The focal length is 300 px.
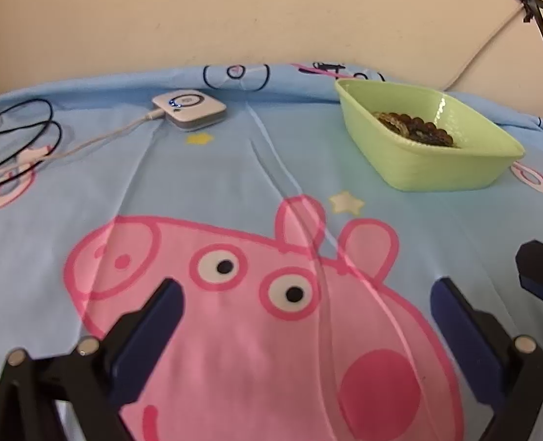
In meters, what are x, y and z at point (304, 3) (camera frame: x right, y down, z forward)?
(0.034, -0.269, 0.302)

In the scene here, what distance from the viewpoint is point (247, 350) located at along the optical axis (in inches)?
5.49

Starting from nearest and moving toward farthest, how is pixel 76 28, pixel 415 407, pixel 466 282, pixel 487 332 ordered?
pixel 487 332 < pixel 415 407 < pixel 466 282 < pixel 76 28

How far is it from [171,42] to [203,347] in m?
0.358

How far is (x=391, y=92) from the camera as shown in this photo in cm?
32.4

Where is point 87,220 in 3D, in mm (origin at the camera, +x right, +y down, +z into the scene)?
(-137, 2, 193)

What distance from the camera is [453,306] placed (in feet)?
0.278

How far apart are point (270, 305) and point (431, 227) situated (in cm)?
13.7

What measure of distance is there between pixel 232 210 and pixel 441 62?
38.5 cm

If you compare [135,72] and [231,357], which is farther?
[135,72]

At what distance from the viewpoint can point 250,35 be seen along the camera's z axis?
33.0cm

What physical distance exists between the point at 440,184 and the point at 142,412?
26.9cm

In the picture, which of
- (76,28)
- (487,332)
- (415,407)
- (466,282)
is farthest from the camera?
(76,28)

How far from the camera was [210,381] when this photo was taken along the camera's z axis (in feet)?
0.414

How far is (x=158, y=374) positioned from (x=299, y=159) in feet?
0.672

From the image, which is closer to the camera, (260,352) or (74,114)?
(260,352)

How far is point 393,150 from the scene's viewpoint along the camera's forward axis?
21.3cm

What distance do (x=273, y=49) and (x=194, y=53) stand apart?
0.342 ft

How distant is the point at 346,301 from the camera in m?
0.161

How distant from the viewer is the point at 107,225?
19.2 cm

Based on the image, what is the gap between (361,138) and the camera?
0.267 meters

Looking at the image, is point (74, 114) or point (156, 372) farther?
point (74, 114)

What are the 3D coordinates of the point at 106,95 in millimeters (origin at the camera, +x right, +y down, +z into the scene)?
(-223, -158, 331)
